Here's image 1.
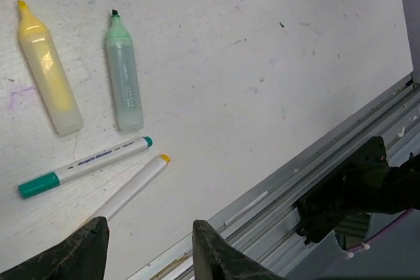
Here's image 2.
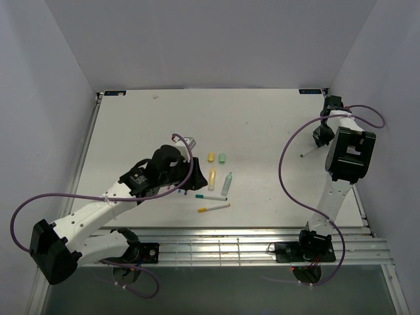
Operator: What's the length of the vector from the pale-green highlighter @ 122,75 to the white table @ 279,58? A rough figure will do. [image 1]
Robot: Roughly 21cm in a straight line.
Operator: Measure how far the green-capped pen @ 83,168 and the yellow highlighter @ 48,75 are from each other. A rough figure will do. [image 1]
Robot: About 8cm apart.
